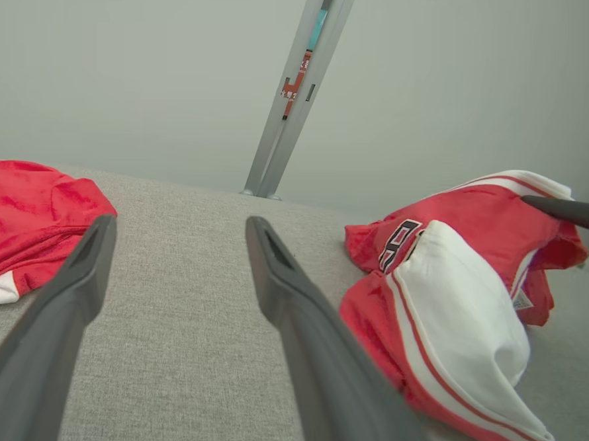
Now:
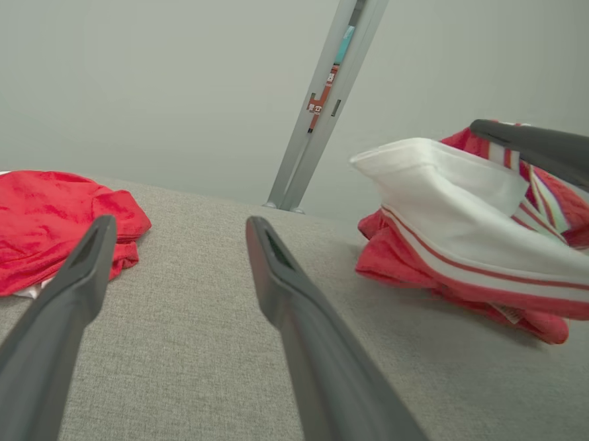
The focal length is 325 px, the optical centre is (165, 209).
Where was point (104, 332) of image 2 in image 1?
hidden
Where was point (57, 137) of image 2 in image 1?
[25, 126]
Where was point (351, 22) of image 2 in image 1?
[323, 7]
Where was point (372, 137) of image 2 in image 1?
[345, 122]
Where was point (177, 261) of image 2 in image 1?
[143, 252]
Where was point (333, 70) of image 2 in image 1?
[307, 56]
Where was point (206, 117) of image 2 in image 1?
[180, 103]
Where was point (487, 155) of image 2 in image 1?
moved
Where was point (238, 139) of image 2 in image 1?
[213, 126]
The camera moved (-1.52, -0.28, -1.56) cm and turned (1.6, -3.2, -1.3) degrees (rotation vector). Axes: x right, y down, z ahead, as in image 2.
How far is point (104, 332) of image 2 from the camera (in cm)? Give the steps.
Same point in image 1: hidden, so can't triangulate
Depth: about 23.2 cm
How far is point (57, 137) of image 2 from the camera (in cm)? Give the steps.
Same point in image 1: (25, 126)
Lens distortion: small
Without the rotation = (25, 126) rotated by (-1.6, 3.2, 1.3) degrees = (49, 134)
Parallax in x = 49 - 57 = -8 px, too small to triangulate
Depth: about 74.4 cm
